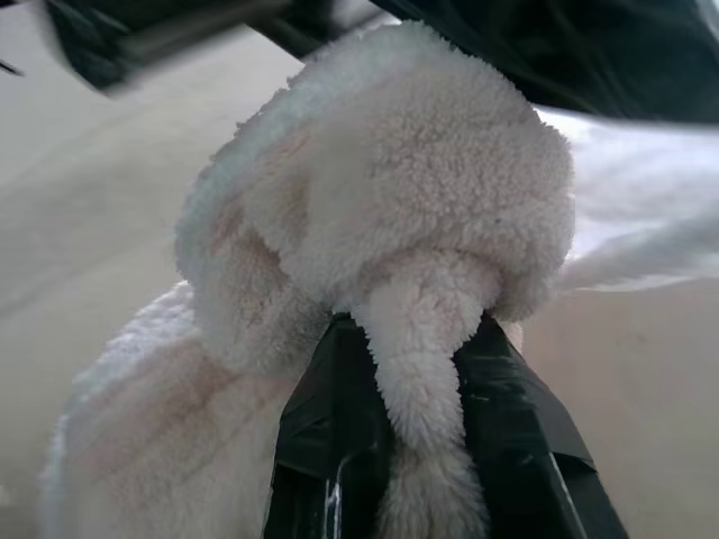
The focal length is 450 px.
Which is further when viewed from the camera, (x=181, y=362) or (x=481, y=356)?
(x=181, y=362)

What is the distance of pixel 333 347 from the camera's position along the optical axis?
65mm

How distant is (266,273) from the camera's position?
81 millimetres

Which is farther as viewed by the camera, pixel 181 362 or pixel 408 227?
pixel 181 362

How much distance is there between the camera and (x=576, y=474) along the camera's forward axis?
5.3 cm

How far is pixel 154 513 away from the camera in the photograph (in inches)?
3.21

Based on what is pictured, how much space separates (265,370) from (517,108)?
0.216 feet

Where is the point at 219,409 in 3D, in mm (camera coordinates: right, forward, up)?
(-28, 92, -29)

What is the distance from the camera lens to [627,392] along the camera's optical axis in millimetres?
119

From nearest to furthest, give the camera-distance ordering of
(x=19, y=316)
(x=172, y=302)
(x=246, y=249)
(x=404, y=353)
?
(x=404, y=353), (x=246, y=249), (x=172, y=302), (x=19, y=316)

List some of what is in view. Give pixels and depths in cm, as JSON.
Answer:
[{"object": "towel", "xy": [388, 202], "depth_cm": 6.4}]

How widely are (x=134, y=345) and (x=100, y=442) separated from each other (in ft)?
0.087

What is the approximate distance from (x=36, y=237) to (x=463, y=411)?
227 mm

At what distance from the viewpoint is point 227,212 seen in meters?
0.081

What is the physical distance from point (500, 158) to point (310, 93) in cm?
3.4

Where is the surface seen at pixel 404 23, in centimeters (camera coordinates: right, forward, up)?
(0.9, 7.4, 4.2)

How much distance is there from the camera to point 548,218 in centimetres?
6.7

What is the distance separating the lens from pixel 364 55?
2.82 inches
